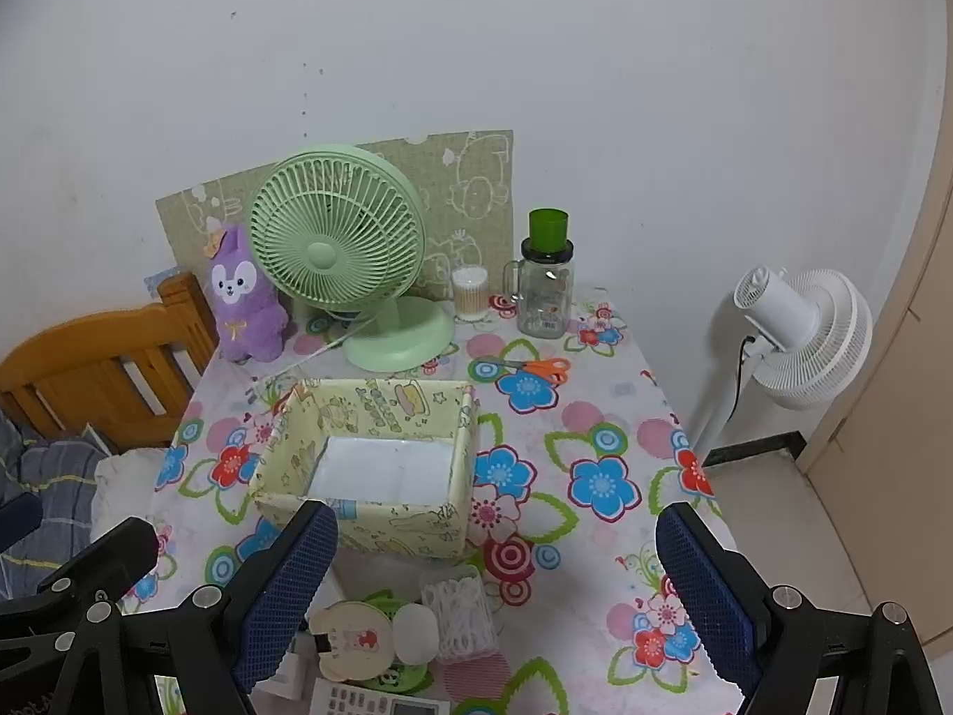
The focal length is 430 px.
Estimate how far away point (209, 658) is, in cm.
5.1
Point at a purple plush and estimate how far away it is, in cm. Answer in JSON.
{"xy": [252, 322], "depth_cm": 58.5}
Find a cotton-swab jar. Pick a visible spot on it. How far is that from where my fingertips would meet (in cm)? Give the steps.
Where the fingertips would meet: pixel (499, 507), depth ≈ 12.9 cm
Cotton-swab jar: pixel (469, 281), depth ≈ 63.7 cm
Ahead = object depth − fingertip depth = 63.7 − 12.9 = 50.8 cm
Right of the fingertips ≈ -4.1 cm
Down from the fingertips ≈ -19.9 cm
Total distance = √(ahead² + right² + down²) = √(50.8² + (-4.1)² + (-19.9)²) = 54.7 cm
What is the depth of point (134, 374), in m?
0.707
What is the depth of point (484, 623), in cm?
33.5
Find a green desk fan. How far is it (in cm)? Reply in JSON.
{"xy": [338, 234], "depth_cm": 40.3}
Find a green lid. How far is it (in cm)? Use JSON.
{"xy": [547, 221], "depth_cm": 52.1}
